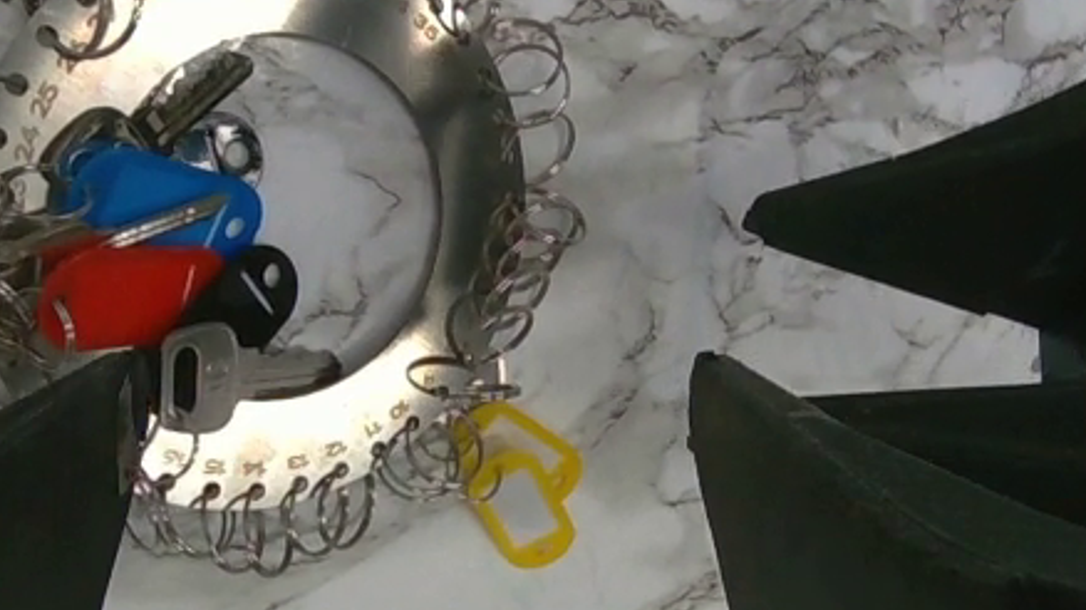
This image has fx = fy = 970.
Question: If the red tag near (105, 296) stays put, which way does the yellow tag near (507, 474) go to reach it, right or left?
Answer: left

Question: Is the yellow tag near (507, 474) less than 50 mm wide from edge to edge?
Answer: Yes.

Question: in the photo, does the red tag near (105, 296) have to go down or up to get to the blue tag near (127, 184)?
Answer: up

Question: Taking the yellow tag near (507, 474) as the fixed target, in which direction, right or left, must the blue tag near (127, 184) travel within the frame?
Answer: right

Question: In the image, should the red tag near (105, 296) move up or down to reach the yellow tag near (507, 474)?
Answer: down

